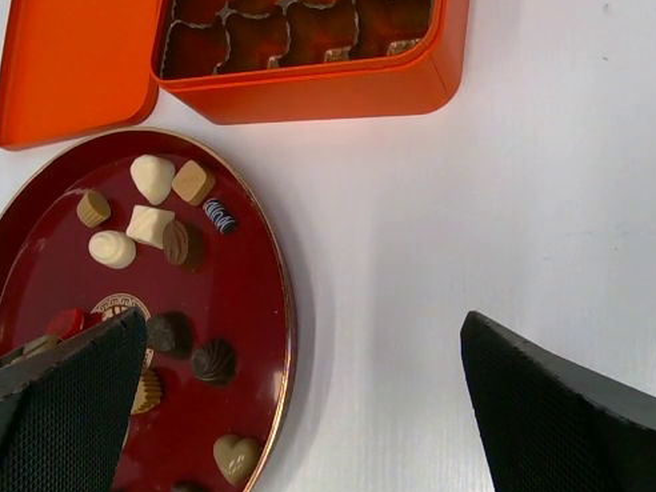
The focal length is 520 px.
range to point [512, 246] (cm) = 27
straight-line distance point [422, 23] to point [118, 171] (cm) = 24
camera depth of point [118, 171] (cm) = 39
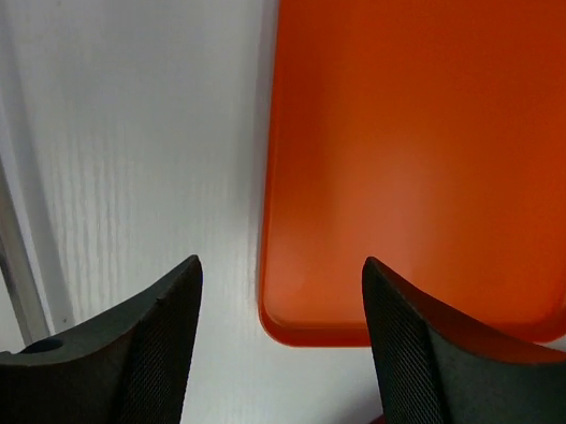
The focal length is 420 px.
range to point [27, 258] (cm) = 19
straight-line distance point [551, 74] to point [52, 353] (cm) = 23
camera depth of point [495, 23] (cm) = 19
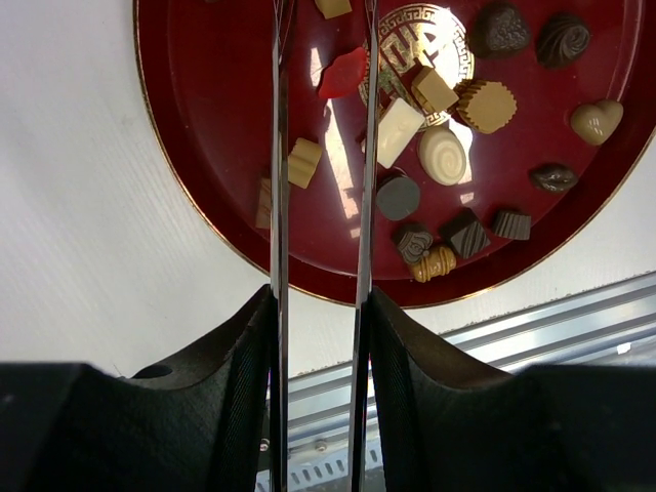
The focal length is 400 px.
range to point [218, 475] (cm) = 7
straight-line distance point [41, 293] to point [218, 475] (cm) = 27
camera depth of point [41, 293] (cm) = 27
